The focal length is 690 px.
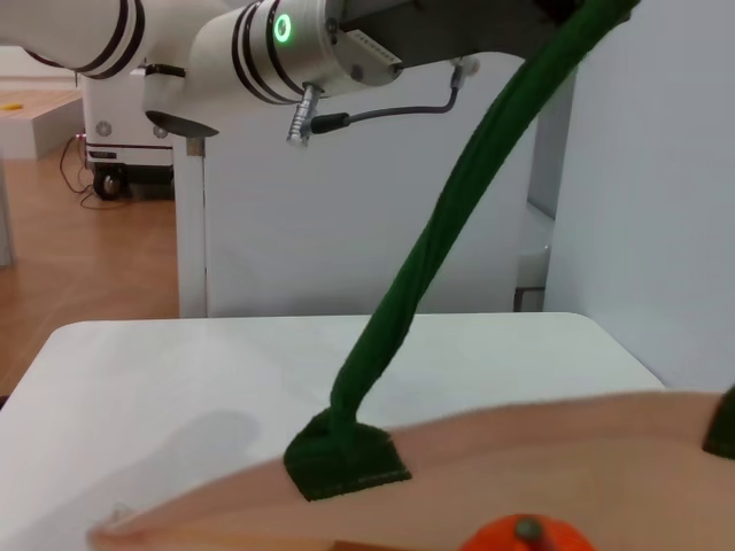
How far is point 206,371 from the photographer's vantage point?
0.682m

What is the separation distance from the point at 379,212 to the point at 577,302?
0.916 feet

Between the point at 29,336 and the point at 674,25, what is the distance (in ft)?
6.718

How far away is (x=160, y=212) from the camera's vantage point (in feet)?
11.262

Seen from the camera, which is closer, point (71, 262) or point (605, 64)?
point (605, 64)

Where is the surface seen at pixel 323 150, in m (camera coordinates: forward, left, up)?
(0.828, 0.062, 0.150)

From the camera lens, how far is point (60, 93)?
406.1 cm

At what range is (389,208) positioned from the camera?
34.31 inches

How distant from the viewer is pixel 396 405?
63.8 centimetres

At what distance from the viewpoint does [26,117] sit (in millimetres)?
3573

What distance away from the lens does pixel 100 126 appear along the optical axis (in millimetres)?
3440

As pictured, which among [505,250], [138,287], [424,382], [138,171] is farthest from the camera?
[138,171]

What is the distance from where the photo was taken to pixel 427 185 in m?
0.872

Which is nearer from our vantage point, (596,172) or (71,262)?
(596,172)

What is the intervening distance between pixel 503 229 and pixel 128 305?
5.981 feet

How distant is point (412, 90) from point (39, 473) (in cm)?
55.9

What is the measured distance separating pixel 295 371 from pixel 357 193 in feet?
0.862

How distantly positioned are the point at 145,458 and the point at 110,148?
3.242 meters

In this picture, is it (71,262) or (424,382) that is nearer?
(424,382)

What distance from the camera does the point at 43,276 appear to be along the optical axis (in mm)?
2596

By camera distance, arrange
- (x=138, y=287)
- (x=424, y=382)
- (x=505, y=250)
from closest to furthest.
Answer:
(x=424, y=382) < (x=505, y=250) < (x=138, y=287)

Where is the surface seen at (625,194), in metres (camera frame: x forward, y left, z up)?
(0.768, -0.274, 0.091)

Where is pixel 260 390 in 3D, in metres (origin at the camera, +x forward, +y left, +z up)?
(0.653, 0.108, -0.107)
